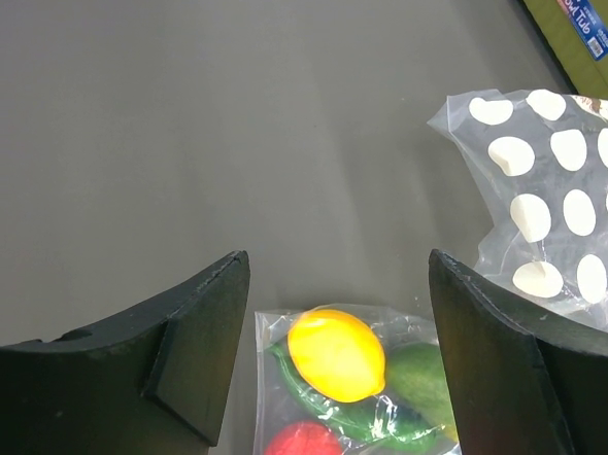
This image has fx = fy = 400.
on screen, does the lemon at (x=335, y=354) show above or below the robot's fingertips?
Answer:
Below.
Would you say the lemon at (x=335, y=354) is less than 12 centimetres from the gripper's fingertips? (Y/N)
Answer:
N.
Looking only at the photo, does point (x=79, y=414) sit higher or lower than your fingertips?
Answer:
Lower.
